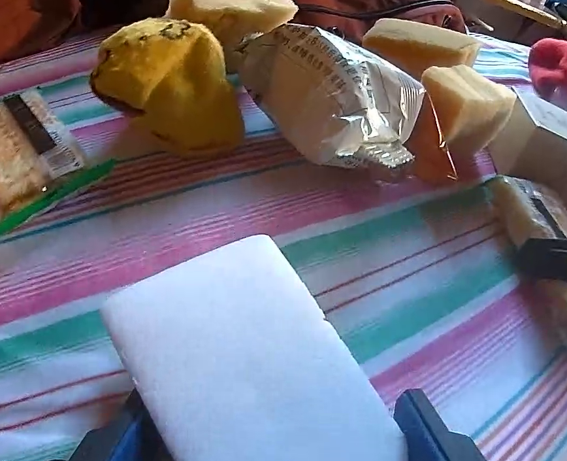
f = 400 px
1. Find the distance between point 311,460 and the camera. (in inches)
approx. 3.3 in
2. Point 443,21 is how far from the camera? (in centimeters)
approx. 31.8 cm
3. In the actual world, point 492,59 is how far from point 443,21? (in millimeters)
approx. 118 mm
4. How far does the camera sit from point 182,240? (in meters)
approx. 0.155 m
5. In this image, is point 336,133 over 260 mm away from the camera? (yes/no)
no
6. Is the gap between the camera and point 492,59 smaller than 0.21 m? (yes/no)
no
